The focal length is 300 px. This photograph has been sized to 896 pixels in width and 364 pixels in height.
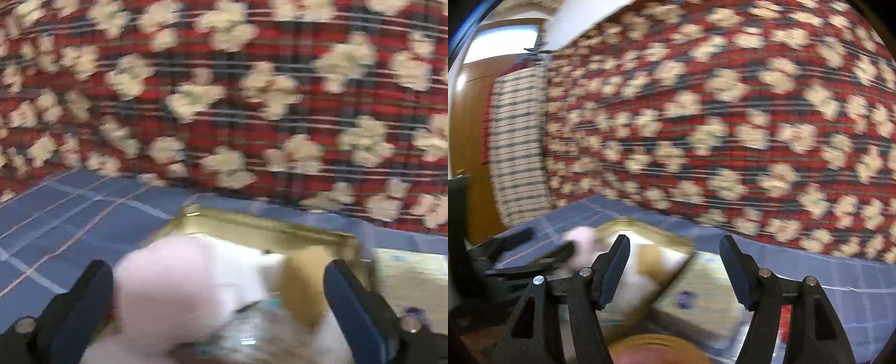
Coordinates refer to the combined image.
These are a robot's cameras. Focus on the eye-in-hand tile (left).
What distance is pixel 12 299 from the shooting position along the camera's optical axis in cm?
22.0

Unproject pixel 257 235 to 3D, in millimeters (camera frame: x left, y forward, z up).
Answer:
(-37, 330, -60)

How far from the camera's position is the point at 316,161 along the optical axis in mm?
396

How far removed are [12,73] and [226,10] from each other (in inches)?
20.39

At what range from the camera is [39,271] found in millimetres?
267

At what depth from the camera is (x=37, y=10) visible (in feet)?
1.318

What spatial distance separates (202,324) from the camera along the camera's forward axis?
164mm

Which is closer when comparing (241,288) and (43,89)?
(241,288)

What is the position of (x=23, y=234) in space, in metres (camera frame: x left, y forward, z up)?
(0.261, 0.320, -0.069)

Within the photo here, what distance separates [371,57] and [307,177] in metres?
0.189

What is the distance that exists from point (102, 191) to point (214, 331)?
349mm

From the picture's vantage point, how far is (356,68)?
0.326 metres

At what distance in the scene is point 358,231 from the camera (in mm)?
387

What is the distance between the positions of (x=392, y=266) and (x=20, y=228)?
441mm

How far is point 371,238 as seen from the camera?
14.65 inches

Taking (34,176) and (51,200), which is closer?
(51,200)

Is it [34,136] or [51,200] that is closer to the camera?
[51,200]
